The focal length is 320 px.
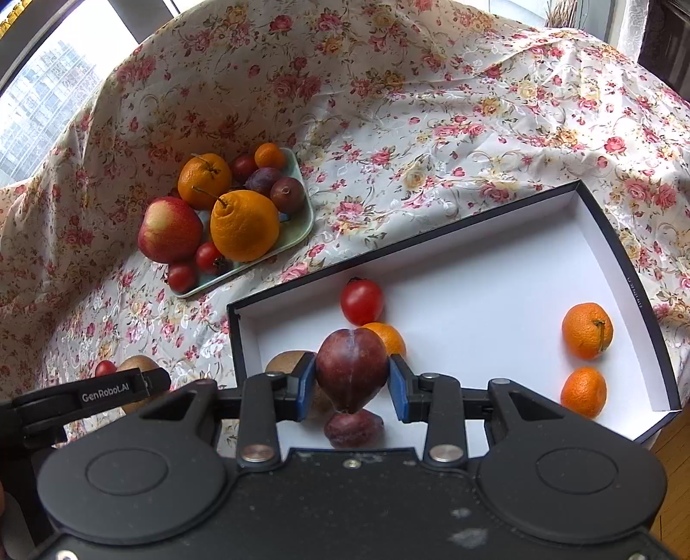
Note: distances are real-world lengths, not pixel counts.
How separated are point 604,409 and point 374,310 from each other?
20.9cm

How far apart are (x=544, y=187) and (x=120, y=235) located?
0.530 metres

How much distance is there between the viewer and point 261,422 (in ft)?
0.218

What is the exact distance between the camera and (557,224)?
24.6cm

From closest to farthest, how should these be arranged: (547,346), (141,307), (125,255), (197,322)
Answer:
(547,346) → (197,322) → (141,307) → (125,255)

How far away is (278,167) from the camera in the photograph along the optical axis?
13.31 inches

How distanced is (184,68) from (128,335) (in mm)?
324

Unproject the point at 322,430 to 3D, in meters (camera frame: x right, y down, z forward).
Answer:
(-0.025, 0.118, 0.237)

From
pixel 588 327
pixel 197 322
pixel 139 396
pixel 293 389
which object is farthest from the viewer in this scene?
pixel 197 322

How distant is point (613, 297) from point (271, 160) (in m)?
0.368

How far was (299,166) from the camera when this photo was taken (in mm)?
354

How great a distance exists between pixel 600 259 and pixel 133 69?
51.6 centimetres

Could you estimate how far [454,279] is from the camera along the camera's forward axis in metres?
0.254

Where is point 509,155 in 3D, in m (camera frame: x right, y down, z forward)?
(0.154, -0.125, 0.274)

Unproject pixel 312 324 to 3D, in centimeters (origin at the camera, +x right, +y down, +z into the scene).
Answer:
(-3.5, 3.6, 27.2)

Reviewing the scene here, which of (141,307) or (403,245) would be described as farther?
(141,307)

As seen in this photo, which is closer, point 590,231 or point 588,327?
point 588,327

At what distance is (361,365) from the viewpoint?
0.370 feet

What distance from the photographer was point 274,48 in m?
0.274

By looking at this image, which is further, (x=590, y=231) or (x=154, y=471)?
(x=590, y=231)

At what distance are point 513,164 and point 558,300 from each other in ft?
0.459

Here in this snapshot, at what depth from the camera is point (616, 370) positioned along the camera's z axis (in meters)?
0.191

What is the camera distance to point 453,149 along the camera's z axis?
0.980 ft
